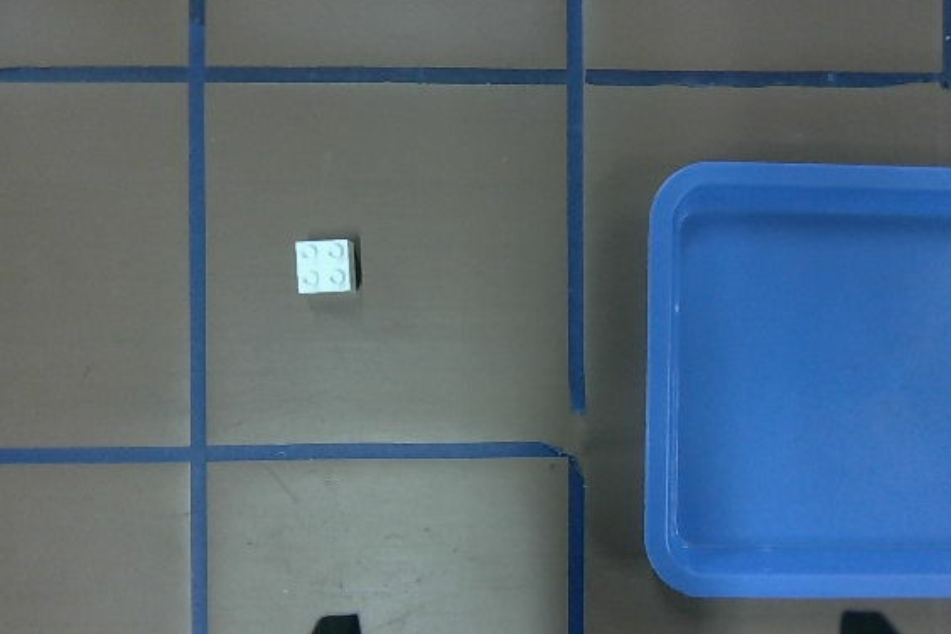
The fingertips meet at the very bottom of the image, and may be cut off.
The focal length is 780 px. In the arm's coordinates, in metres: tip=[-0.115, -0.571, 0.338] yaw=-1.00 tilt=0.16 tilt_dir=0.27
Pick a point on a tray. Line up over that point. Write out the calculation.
Tray: pixel (864, 329)
Going straight down, the gripper lands at: (544, 451)
Offset right in the picture: about 0.210 m
Offset up in the picture: about 0.074 m
Picture right, in the arm's axes = (cos(yaw), sin(yaw)) = (cos(-1.00), sin(-1.00)) = (0.540, -0.841)
Picture up, in the arm's axes = (-sin(yaw), cos(yaw)) = (0.841, 0.540)
Move = offset right * picture right + offset up * picture up = 0.210 * (0.540, -0.841) + 0.074 * (0.841, 0.540) = (0.176, -0.137) m
Target = tip + move = (-0.115, -0.571) + (0.176, -0.137) = (0.061, -0.708) m
Length of the move = sqrt(0.176^2 + (-0.137)^2) = 0.223 m
Already lined up (within 0.02 m)? 0.223 >= 0.02, so no
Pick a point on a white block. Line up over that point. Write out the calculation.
White block: pixel (324, 262)
Going straight down, the gripper lands at: (544, 451)
Offset right in the picture: about -0.134 m
Offset up in the picture: about 0.122 m
Picture right, in the arm's axes = (cos(yaw), sin(yaw)) = (cos(-1.00), sin(-1.00)) = (0.540, -0.841)
Picture up, in the arm's axes = (-sin(yaw), cos(yaw)) = (0.841, 0.540)
Move = offset right * picture right + offset up * picture up = -0.134 * (0.540, -0.841) + 0.122 * (0.841, 0.540) = (0.030, 0.179) m
Target = tip + move = (-0.115, -0.571) + (0.030, 0.179) = (-0.085, -0.392) m
Length of the move = sqrt(0.030^2 + 0.179^2) = 0.181 m
Already lined up (within 0.02 m)? 0.181 >= 0.02, so no
